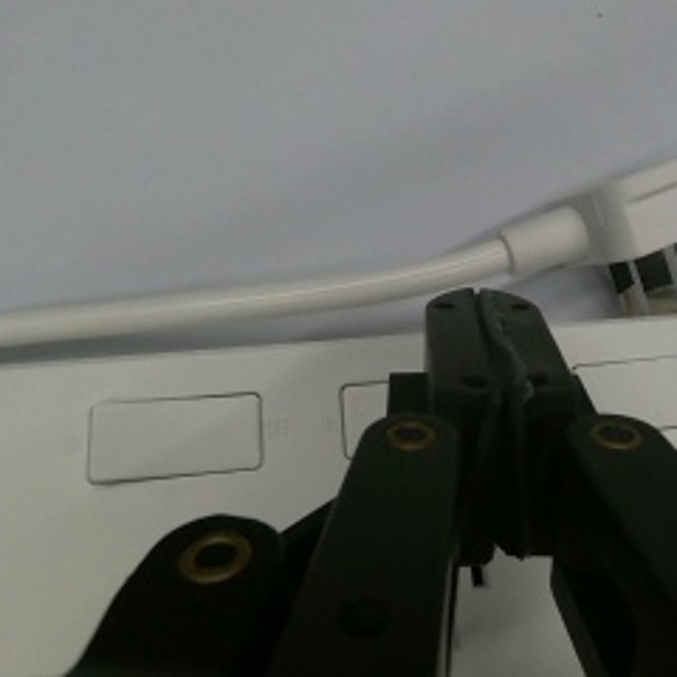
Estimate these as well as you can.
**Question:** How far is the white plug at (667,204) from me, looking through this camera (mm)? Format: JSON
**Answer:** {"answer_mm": 121}

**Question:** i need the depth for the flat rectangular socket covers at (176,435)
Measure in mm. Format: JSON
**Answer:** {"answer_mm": 107}

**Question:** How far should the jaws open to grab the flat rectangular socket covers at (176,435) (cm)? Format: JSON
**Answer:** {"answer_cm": 1.3}

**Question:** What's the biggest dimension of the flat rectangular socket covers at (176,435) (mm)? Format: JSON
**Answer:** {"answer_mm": 29}

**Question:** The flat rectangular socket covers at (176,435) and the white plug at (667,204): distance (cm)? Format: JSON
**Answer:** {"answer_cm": 10.3}

